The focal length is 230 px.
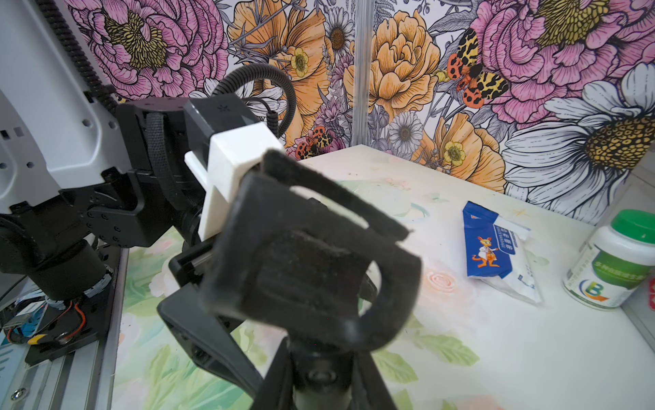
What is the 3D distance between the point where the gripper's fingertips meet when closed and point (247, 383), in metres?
0.05

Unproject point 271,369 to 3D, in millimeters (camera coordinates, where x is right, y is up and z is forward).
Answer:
(-17, -48, 76)

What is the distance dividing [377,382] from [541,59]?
2.027 feet

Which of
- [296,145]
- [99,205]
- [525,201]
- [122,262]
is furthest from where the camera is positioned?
[296,145]

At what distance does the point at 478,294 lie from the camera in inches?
11.57

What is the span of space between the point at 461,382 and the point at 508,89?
1.755ft

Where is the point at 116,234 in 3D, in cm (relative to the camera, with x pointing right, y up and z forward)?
(-19.1, -1.7, 21.3)

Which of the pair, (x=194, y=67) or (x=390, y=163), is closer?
(x=194, y=67)

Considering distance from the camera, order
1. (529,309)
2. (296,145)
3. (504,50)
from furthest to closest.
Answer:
(296,145) → (504,50) → (529,309)

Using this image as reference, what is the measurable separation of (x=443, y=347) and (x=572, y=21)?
54.2 cm

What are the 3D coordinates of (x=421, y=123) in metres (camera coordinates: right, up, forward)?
(0.288, 0.243, 0.656)

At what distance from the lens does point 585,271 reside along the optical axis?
0.27m

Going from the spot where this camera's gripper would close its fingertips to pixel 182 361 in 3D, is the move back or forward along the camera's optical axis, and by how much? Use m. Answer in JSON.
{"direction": "forward", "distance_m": 0.144}

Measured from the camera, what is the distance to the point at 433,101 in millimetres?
612

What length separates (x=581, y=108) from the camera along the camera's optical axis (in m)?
0.41

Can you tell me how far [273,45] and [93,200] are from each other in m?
0.57

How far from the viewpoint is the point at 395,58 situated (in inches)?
26.05

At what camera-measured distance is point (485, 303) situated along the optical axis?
28.4 centimetres

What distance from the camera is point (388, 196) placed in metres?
0.50

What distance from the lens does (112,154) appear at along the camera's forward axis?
195mm

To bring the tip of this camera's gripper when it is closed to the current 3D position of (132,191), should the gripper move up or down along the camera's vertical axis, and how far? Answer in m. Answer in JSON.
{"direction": "up", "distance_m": 0.070}

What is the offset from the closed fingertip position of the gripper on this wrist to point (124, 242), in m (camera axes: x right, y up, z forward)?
(-0.188, 0.026, 0.122)

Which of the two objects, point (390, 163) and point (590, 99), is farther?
point (390, 163)

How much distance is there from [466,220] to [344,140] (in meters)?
0.56

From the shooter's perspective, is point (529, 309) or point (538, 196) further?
point (538, 196)

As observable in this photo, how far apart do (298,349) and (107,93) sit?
0.817 feet

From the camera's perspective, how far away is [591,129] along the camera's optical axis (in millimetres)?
402
